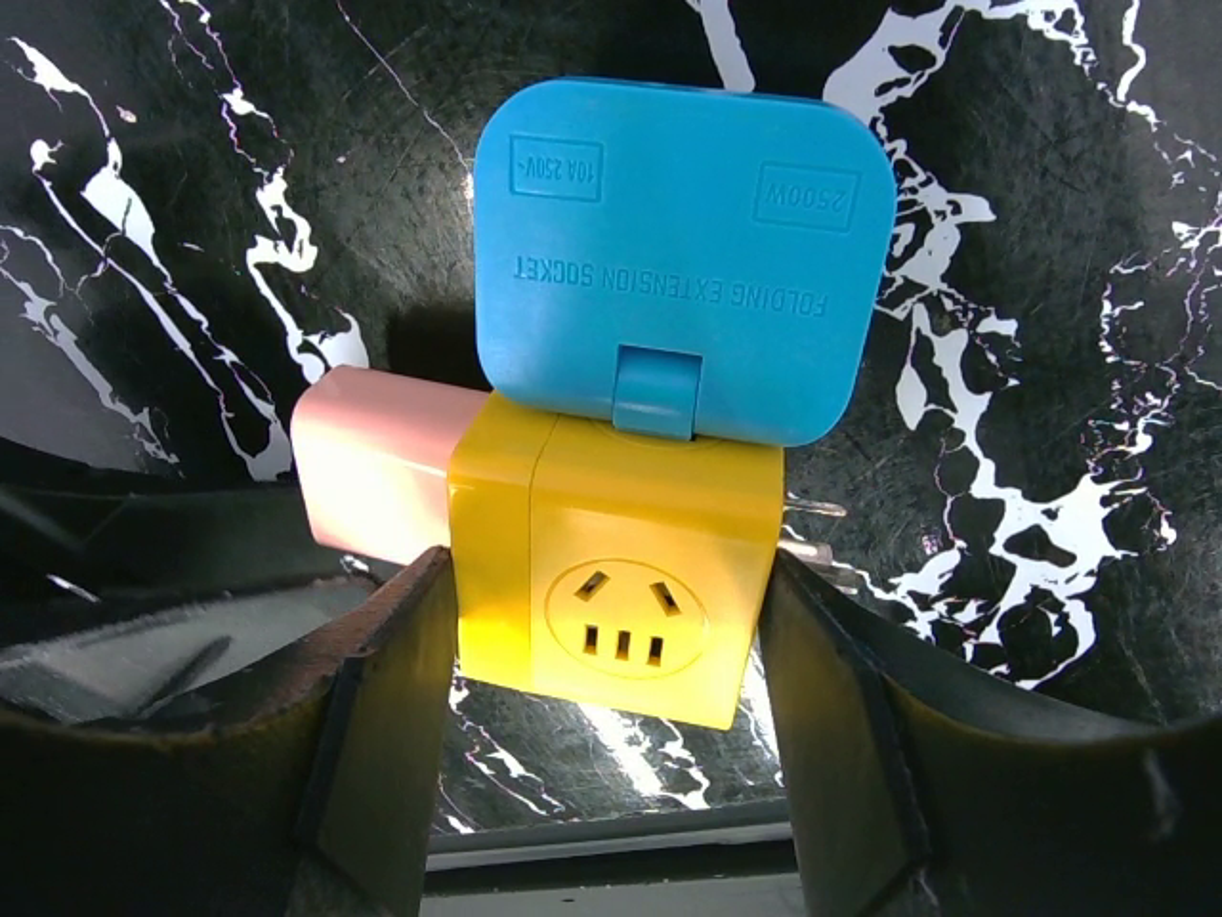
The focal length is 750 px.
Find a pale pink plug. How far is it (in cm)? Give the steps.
Location: (375, 434)
Opposite edges: (357, 553), (396, 374)
Apparent span = √((396 − 357)² + (553 − 374)²) = 183 px
Physical span ≈ 4.1 cm
Distance = focal length × physical span ÷ apparent span = 750 × 4.1 ÷ 183 = 16.8 cm
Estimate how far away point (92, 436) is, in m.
0.222
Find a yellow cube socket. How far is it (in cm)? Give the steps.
Location: (613, 553)
Opposite edges: (451, 531), (762, 590)
Apparent span = √((762 − 451)² + (590 − 531)²) = 317 px
Physical span ≈ 5.6 cm
Distance = focal length × physical span ÷ apparent span = 750 × 5.6 ÷ 317 = 13.2 cm
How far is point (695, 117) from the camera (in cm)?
10.5
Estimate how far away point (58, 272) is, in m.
0.192
